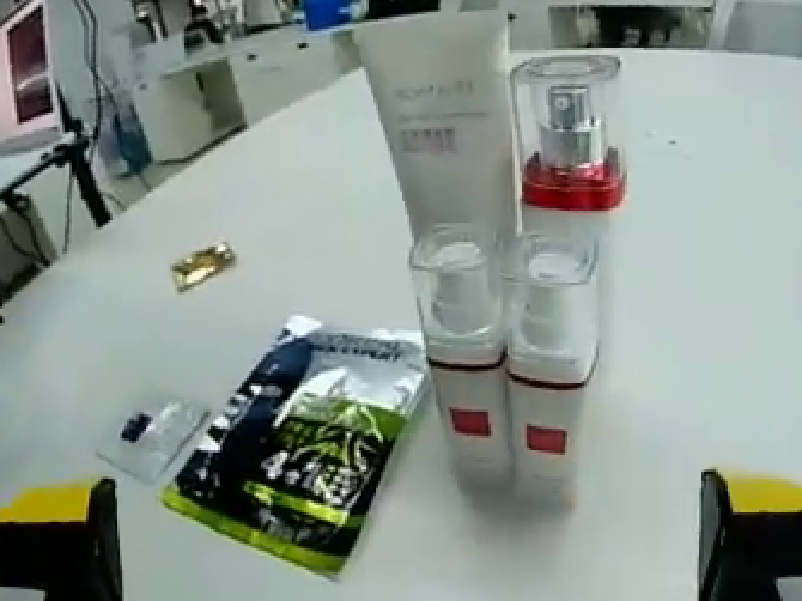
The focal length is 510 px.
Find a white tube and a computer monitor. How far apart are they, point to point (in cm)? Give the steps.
White tube: pixel (439, 68), depth ≈ 18.1 cm
Computer monitor: pixel (17, 65), depth ≈ 61.0 cm
Difference in the image plane ≈ 70.4 cm
Depth difference = 61.0 − 18.1 = 42.9 cm
Distance = √(difference in the image plane² + depth difference²) = √(70.4² + 42.9²) = 82.4 cm
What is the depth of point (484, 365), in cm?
16.7
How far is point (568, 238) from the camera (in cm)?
15.2
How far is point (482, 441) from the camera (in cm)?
19.0
